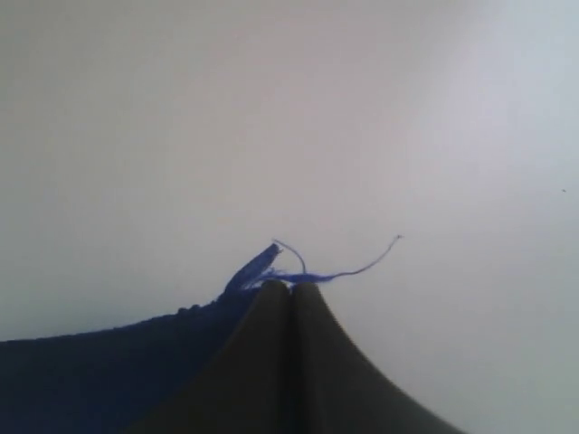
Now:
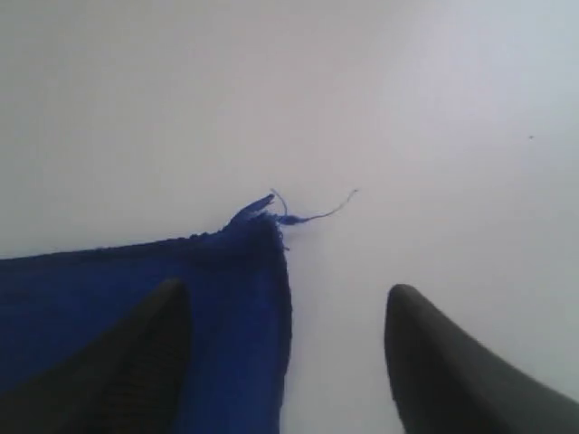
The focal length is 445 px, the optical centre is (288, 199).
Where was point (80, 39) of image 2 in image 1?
[160, 86]
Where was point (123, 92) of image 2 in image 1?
[196, 134]
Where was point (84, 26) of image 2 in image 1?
[164, 76]
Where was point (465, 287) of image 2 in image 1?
[521, 331]
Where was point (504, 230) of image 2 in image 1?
[557, 275]
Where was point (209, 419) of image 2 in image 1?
out of view
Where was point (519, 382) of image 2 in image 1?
on the gripper
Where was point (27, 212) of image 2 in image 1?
[106, 239]
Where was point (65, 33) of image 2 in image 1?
[147, 81]
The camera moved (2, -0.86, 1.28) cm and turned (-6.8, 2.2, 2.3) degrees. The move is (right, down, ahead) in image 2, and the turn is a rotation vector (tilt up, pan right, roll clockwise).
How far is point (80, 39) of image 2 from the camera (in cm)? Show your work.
Same point in image 1: (160, 86)
Lens distortion: small
Without the rotation = (160, 86) rotated by (6.8, -2.2, -2.3) degrees = (130, 32)
Parallax in x = 130 - 80 = 50 px
Pixels from centre = 130 - 288 = -158 px
Depth = (focal length · move right - pixels from centre · move ahead) / parallax = (445 · 2 - (-158) · 1.28) / 50 = (890 - (-202.24)) / 50 = 1092.24 / 50 = 21.8 cm
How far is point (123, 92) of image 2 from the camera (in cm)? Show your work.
Same point in image 1: (196, 134)
Lens distortion: small
Without the rotation = (196, 134) rotated by (6.8, -2.2, -2.3) degrees = (172, 82)
Parallax in x = 172 - 123 = 49 px
Pixels from centre = 172 - 288 = -116 px
Depth = (focal length · move right - pixels from centre · move ahead) / parallax = (445 · 2 - (-116) · 1.28) / 49 = (890 - (-148.48)) / 49 = 1038.48 / 49 = 21.2 cm
